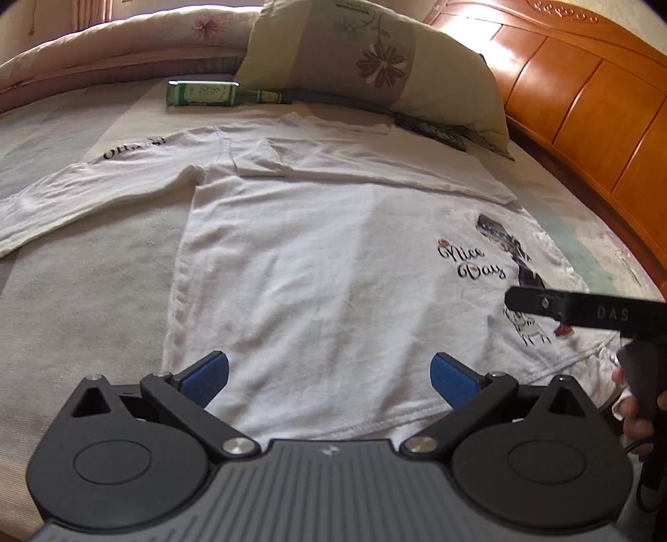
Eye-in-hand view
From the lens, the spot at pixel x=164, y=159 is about 32cm away.
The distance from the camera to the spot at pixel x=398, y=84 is 55cm.
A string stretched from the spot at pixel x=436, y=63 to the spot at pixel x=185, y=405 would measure 76cm.
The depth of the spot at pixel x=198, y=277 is 21cm.
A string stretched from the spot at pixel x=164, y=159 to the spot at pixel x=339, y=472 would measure 38cm.
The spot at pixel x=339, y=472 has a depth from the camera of 5cm.
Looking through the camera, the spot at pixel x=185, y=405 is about 8cm away.
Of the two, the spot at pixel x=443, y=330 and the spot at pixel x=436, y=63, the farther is the spot at pixel x=436, y=63.
